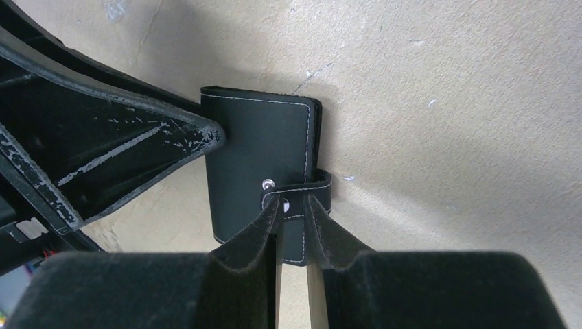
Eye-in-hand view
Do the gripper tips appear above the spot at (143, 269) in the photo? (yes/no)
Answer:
Yes.
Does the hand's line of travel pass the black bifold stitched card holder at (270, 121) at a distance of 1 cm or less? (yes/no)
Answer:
No.
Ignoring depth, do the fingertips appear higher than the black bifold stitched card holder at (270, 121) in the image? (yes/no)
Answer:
No.
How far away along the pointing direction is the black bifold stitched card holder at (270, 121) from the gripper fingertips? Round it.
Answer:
4 cm.
